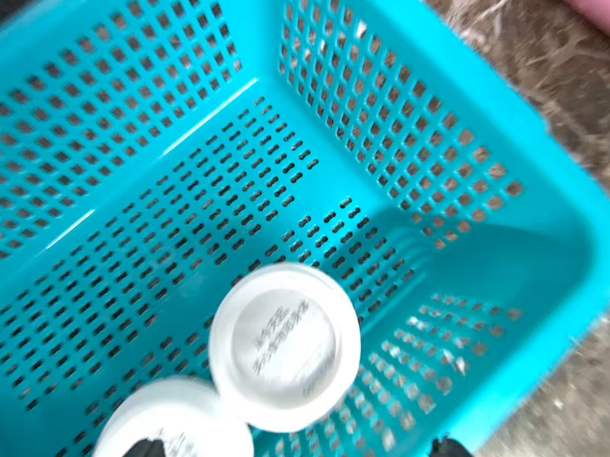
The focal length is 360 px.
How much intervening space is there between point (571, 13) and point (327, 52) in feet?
0.714

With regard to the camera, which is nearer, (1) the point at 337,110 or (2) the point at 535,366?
(2) the point at 535,366

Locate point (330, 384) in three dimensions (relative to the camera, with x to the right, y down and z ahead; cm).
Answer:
(1.1, 6.5, 15.9)

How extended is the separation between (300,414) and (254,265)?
0.116m

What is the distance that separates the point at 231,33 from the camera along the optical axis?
248mm

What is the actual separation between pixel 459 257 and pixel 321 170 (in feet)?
0.359

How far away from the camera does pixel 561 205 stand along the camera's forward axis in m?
0.156

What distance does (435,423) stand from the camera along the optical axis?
0.442ft

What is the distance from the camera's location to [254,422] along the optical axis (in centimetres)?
15.6

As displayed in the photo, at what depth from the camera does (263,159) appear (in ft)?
0.887

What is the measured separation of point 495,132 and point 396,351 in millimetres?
118

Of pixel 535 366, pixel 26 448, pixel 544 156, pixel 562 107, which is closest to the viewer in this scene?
pixel 535 366

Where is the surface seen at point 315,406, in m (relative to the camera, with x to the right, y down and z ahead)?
(0.004, 0.073, 0.156)

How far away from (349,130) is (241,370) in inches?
6.16

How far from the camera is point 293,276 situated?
0.171 meters

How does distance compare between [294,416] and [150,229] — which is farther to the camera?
[150,229]

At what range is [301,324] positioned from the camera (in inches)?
6.90

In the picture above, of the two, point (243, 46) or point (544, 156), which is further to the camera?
point (243, 46)

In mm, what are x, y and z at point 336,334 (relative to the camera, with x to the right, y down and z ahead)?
(14, 46, 167)

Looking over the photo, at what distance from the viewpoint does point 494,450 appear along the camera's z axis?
0.223 m

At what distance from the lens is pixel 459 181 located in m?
0.195

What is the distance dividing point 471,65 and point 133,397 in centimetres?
20.8

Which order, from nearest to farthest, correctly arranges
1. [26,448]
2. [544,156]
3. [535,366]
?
[535,366] < [544,156] < [26,448]
